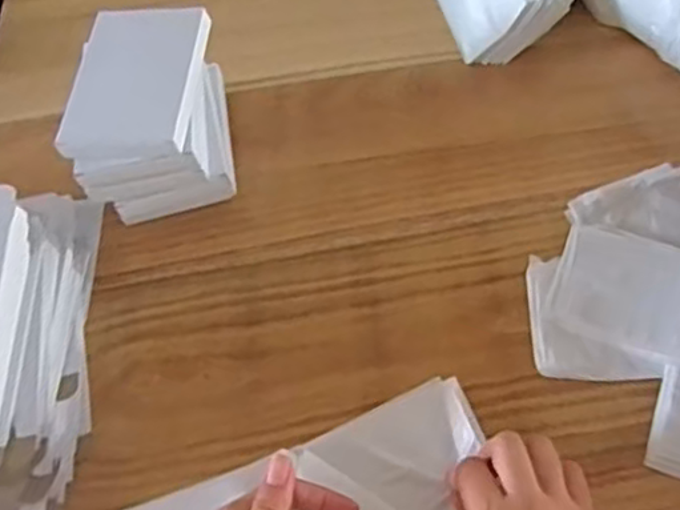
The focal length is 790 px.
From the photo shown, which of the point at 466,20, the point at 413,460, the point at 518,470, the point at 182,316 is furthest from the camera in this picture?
the point at 466,20

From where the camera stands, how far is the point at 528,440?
0.484 metres

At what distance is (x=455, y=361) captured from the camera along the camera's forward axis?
569 millimetres

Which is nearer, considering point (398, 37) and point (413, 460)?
point (413, 460)

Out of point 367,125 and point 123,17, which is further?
point 367,125

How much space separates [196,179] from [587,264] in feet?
0.969

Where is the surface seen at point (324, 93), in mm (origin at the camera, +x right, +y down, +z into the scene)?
(-12, -144, 690)

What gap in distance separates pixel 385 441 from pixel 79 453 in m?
0.211

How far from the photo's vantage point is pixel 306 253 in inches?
24.52

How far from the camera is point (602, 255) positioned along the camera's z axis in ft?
1.871

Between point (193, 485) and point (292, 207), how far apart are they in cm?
21.9

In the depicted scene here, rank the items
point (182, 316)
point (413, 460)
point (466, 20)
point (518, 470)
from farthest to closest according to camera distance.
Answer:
1. point (466, 20)
2. point (182, 316)
3. point (413, 460)
4. point (518, 470)

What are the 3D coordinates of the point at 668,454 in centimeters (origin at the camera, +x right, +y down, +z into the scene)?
(21.6, 13.0, 51.1)

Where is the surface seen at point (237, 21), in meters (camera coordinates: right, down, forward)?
(-0.094, -0.220, 0.735)

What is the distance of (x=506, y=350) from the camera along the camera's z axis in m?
0.566

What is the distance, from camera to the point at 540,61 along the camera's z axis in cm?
66.9

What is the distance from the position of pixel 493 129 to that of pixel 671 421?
0.880 ft

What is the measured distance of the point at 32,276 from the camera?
567 mm

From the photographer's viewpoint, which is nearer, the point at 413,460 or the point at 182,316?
the point at 413,460

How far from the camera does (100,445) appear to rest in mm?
584

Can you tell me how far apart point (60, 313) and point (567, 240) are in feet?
1.210

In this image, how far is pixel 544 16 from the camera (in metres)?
0.646

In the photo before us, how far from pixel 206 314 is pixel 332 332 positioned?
9.6cm
